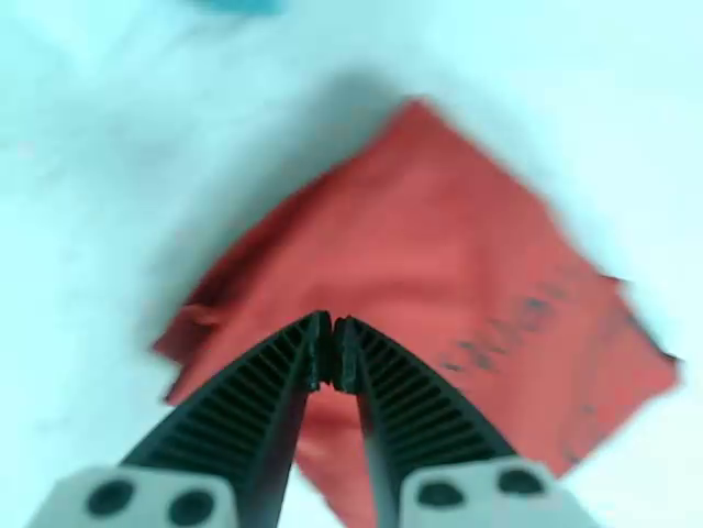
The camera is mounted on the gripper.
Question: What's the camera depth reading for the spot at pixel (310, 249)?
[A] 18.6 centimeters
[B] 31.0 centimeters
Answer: A

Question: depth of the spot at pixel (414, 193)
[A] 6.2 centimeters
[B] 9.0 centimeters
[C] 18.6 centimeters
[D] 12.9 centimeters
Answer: C

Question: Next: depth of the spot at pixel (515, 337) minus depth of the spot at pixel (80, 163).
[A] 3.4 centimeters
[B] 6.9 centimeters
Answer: A

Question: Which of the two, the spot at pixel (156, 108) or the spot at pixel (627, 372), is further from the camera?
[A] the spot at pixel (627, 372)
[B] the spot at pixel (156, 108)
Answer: A

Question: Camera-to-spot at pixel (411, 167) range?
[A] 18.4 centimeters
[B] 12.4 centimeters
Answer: A

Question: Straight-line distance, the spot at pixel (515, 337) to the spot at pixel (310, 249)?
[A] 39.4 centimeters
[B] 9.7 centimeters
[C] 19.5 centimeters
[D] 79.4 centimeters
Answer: B

